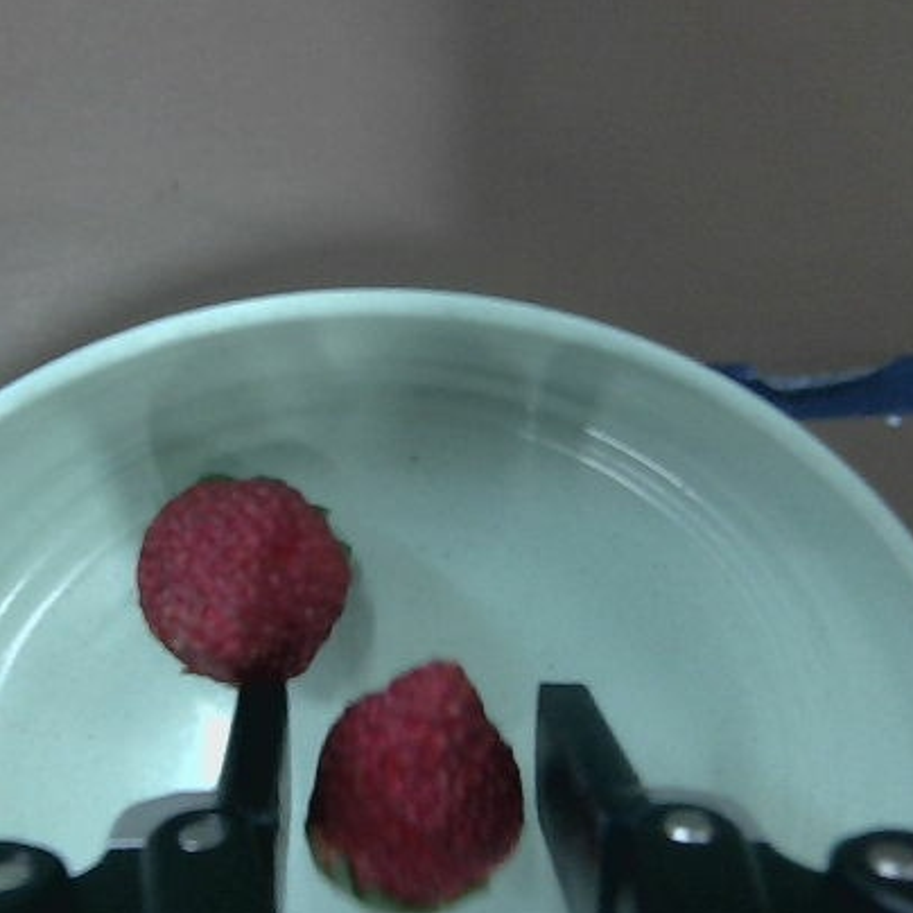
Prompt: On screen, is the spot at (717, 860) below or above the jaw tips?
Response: below

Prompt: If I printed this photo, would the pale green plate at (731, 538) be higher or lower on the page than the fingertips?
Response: higher

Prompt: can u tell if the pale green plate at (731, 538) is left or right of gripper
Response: right

